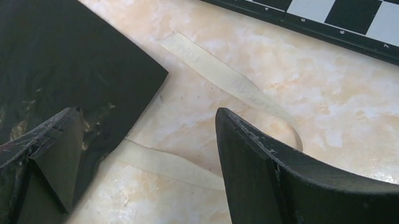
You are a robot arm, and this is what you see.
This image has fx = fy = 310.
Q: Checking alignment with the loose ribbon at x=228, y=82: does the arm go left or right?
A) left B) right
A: B)
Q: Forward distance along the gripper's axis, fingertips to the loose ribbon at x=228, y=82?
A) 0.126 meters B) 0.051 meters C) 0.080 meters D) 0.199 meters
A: A)
